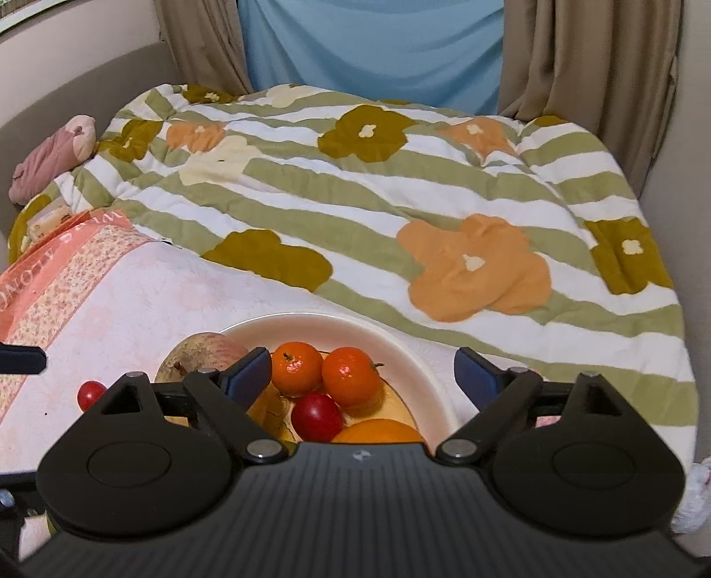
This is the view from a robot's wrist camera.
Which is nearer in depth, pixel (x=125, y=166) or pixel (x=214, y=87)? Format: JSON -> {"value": "pixel (x=125, y=166)"}
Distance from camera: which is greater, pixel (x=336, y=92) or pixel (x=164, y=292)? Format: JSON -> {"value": "pixel (x=336, y=92)"}
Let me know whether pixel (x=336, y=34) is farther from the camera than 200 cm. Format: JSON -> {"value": false}
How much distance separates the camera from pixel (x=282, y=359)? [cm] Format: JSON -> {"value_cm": 20.6}
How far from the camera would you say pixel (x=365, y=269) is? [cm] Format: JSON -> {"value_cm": 54.9}
